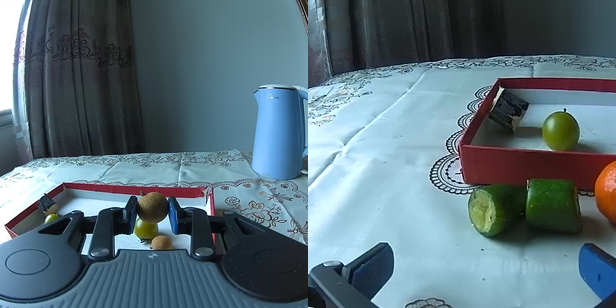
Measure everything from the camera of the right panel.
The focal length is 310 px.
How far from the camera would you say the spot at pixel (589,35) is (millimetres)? about 1120 mm
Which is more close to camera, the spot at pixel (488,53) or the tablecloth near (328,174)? the tablecloth near (328,174)
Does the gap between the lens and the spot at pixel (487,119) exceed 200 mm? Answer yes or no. yes
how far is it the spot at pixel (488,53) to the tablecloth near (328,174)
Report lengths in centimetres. about 117.4 cm
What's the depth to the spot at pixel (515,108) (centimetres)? about 29.0 cm
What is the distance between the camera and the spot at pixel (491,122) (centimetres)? about 32.0 cm
